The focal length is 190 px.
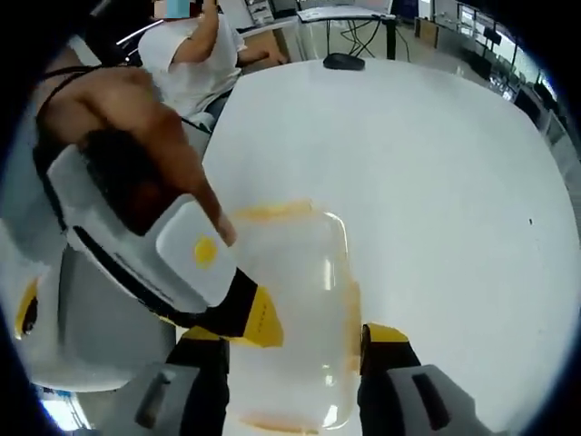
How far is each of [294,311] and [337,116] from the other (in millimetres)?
285

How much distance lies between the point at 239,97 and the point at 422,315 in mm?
515

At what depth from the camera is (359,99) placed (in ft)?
0.875

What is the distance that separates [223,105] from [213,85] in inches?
4.57

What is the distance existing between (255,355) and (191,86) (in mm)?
849

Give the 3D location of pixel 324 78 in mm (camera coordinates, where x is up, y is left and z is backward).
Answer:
(333, -71, -311)

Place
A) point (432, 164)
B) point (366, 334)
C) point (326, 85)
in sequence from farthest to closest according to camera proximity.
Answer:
point (326, 85)
point (432, 164)
point (366, 334)

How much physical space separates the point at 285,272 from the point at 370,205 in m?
0.121

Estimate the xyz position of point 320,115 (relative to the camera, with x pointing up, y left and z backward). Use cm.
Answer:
(19.0, -4.6, -26.8)

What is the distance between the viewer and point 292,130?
268 mm

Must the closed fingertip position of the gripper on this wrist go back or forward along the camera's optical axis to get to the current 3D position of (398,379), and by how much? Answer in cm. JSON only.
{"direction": "back", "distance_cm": 8.2}

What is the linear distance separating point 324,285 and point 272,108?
1.032 feet

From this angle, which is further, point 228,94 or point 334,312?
point 228,94

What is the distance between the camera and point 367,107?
0.841ft

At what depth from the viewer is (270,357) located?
0.173m

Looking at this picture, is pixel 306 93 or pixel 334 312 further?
pixel 306 93

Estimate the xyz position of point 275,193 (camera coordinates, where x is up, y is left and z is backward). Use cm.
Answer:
(4.9, 2.0, -23.6)

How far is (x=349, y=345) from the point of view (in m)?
0.161

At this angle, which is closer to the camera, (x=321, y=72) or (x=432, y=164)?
(x=432, y=164)

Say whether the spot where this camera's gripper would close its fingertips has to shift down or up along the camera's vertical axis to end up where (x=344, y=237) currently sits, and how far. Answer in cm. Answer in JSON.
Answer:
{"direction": "up", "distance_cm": 5.0}

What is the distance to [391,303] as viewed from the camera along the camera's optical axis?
0.165 meters

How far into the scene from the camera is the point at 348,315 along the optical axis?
172mm

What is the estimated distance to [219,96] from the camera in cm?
56.7

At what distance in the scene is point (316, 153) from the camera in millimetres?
243

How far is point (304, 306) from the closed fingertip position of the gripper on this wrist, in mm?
61

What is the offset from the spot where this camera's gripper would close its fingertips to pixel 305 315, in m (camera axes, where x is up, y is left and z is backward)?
(-0.029, -0.003, -0.054)

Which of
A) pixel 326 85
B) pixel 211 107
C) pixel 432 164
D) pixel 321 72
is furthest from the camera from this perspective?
pixel 211 107
